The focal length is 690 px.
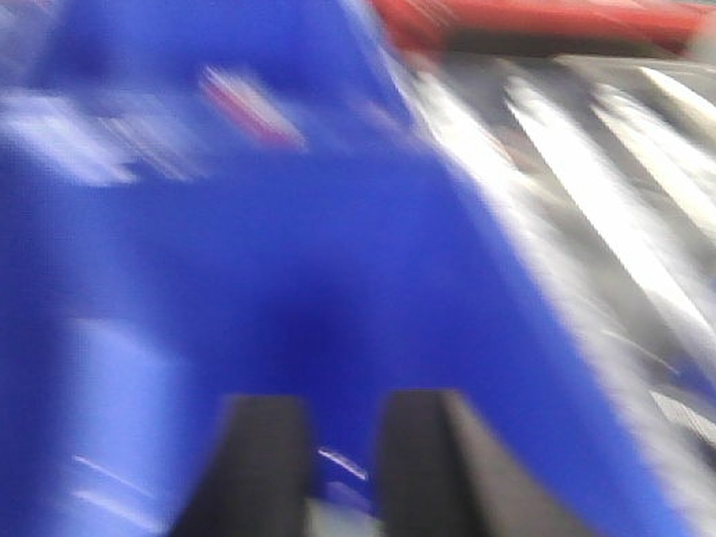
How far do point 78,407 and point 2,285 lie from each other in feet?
0.360

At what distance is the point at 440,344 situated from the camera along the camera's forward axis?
53.0 cm

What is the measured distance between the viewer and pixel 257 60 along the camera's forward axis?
3.192 feet

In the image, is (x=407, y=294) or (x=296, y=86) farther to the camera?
(x=296, y=86)

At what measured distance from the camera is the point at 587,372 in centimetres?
36.5

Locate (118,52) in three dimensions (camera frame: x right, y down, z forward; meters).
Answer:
(-0.322, -0.292, 0.916)

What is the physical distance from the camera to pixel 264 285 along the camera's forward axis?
55.5 cm

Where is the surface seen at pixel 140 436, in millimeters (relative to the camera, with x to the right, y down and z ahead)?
(-161, 124, 510)

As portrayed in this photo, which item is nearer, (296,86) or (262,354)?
(262,354)

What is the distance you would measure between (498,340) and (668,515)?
6.60 inches

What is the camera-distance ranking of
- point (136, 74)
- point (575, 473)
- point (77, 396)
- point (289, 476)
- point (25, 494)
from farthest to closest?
point (136, 74), point (77, 396), point (25, 494), point (575, 473), point (289, 476)

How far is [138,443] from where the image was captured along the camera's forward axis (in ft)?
1.659

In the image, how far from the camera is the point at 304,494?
3.63 inches

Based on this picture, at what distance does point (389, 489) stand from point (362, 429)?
46.5 centimetres

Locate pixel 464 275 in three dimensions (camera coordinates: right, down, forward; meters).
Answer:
(0.077, 0.005, 0.500)

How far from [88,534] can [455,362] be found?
0.268m

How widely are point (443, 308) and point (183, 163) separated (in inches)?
8.70

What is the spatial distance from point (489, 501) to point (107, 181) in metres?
0.425

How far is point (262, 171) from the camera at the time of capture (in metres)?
0.494

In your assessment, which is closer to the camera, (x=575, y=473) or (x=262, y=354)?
(x=575, y=473)

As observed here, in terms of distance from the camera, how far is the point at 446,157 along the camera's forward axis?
0.522m

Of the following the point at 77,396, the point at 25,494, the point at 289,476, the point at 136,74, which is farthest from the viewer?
the point at 136,74

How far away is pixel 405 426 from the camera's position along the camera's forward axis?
0.110 m
